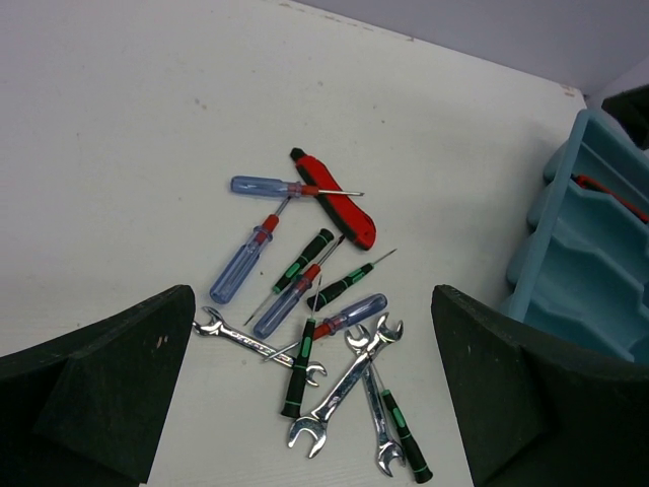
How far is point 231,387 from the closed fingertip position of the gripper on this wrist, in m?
0.272

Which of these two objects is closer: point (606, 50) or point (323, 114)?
point (323, 114)

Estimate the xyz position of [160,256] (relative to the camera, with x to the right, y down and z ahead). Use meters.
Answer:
(-0.168, 0.007, 0.399)

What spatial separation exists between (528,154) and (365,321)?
0.467 metres

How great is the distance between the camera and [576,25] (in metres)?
0.712

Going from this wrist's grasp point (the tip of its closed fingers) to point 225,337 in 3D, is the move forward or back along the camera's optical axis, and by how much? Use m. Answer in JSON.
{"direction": "forward", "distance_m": 0.242}

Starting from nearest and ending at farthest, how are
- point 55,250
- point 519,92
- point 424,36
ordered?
point 55,250
point 424,36
point 519,92

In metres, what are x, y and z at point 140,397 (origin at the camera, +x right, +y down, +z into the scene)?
(-0.051, 0.041, 0.108)

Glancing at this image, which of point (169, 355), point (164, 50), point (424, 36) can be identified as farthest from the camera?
point (424, 36)

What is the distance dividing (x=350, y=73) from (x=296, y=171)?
21.3cm

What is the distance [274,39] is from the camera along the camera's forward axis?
0.570m

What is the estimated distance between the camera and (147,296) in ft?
1.251

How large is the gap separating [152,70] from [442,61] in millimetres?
492

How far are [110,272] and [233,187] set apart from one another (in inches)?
6.13

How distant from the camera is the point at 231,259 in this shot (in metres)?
0.426

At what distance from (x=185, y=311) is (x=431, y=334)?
15.54 inches

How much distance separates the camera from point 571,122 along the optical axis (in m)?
0.792

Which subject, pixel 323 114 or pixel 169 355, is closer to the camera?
pixel 169 355

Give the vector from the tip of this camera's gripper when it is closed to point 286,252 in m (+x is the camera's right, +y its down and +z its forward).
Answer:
(-0.040, -0.013, 0.303)

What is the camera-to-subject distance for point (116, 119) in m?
0.435

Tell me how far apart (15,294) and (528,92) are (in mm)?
869

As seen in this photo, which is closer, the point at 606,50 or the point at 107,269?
the point at 107,269

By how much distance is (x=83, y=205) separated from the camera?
39.0cm

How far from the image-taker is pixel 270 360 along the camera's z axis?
402mm

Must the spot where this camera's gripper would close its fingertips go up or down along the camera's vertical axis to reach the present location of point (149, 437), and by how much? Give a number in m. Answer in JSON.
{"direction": "down", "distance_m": 0.038}

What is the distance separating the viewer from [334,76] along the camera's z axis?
0.586m

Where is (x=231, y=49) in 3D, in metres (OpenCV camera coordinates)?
(-0.129, -0.271, 0.533)
